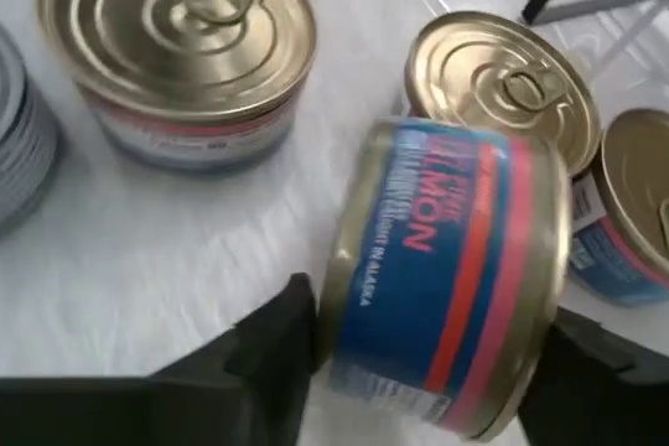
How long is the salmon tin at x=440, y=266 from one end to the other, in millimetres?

72 mm

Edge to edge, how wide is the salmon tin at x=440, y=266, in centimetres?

4.6 cm

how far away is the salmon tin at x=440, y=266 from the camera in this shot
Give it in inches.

3.2 in

